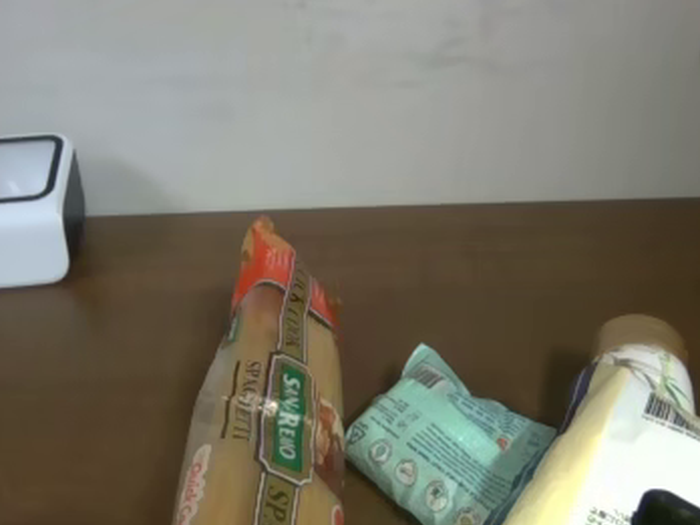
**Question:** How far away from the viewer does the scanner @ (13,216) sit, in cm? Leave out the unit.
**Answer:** 48.1

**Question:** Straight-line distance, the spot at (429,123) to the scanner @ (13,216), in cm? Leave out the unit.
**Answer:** 35.6

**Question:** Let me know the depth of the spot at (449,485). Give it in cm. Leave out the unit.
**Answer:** 28.1

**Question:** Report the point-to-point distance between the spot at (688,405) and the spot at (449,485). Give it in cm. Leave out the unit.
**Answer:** 11.8

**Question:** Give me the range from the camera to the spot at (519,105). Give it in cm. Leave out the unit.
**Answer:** 58.6

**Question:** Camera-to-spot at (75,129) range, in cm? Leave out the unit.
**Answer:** 58.5

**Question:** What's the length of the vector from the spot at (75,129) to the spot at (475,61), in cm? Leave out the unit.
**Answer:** 36.1

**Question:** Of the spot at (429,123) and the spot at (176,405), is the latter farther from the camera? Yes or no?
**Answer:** No.

